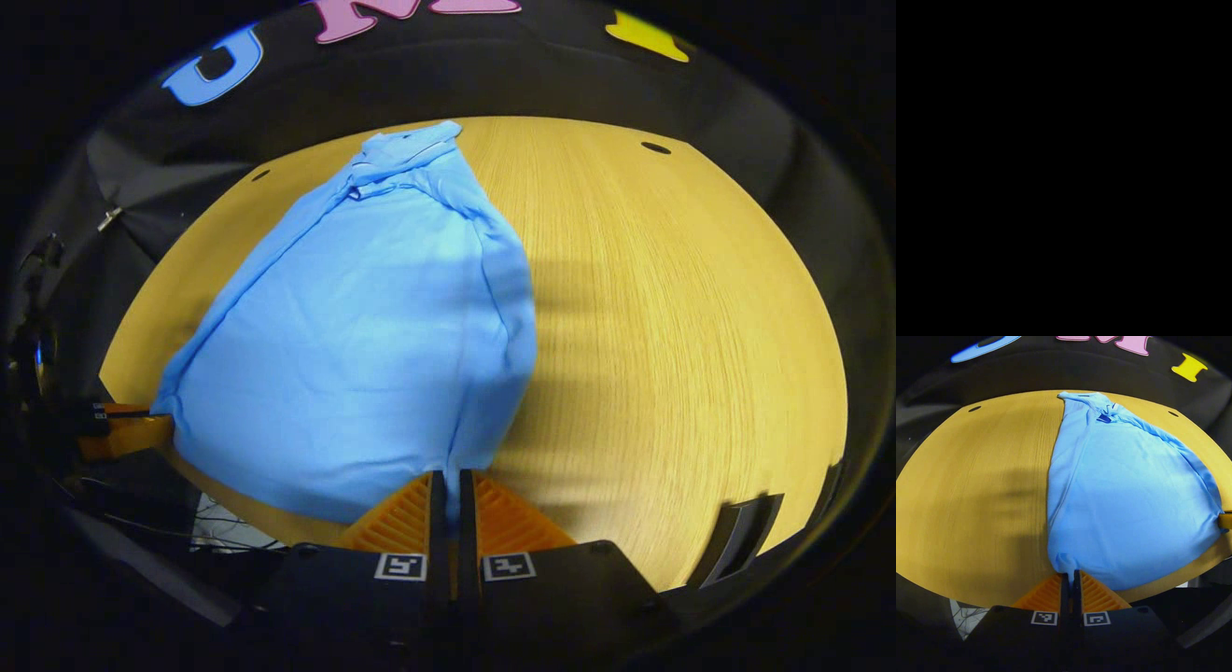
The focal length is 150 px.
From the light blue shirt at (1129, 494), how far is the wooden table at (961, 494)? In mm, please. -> 248 mm.
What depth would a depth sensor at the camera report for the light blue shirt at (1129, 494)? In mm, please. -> 187 mm.
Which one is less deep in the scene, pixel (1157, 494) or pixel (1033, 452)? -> Pixel (1157, 494).
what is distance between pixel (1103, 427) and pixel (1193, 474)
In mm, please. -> 214 mm.
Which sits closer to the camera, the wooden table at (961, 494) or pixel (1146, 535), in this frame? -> Pixel (1146, 535).
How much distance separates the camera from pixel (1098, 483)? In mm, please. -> 196 mm.
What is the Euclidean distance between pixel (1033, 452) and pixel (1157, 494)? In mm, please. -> 210 mm.
